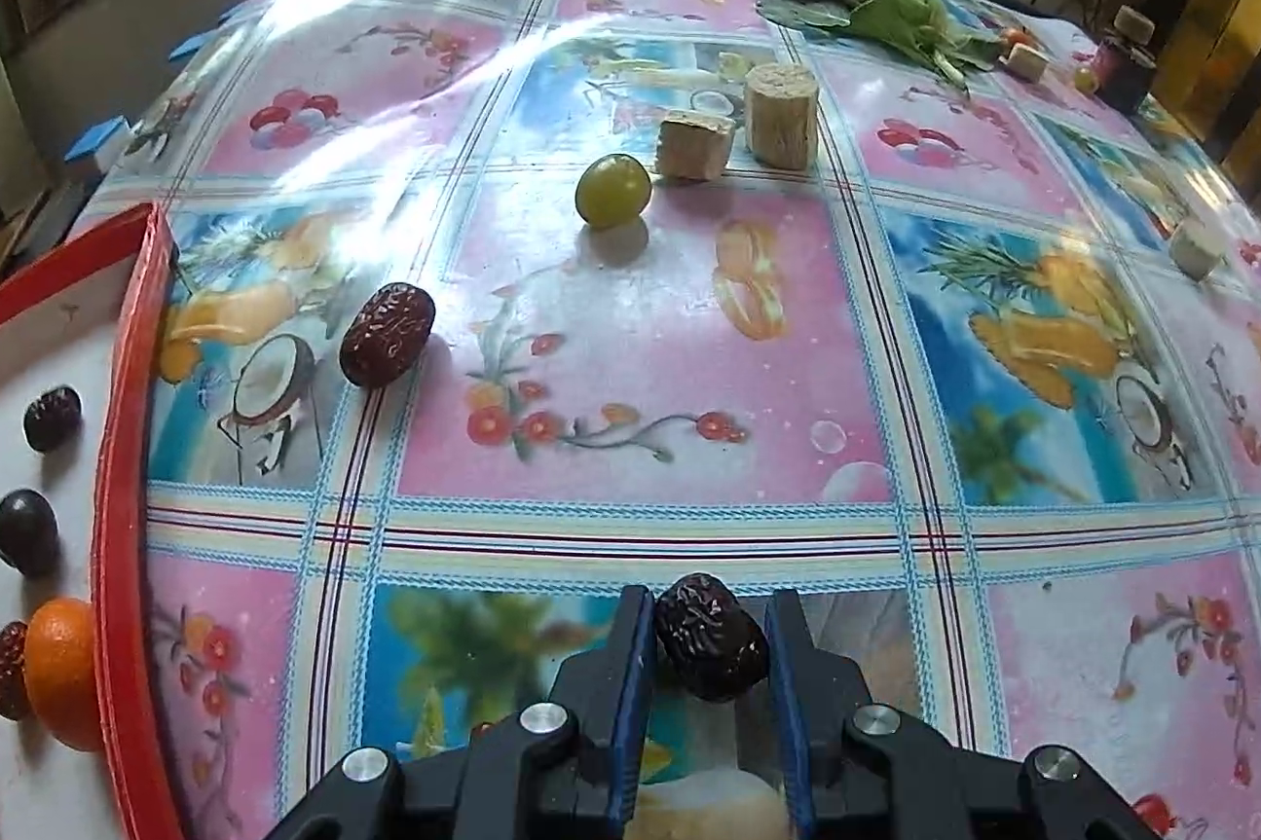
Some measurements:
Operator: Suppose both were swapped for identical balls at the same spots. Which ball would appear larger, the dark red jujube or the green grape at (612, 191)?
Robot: The dark red jujube
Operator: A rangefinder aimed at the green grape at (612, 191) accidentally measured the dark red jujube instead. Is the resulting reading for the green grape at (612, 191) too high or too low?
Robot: Too low
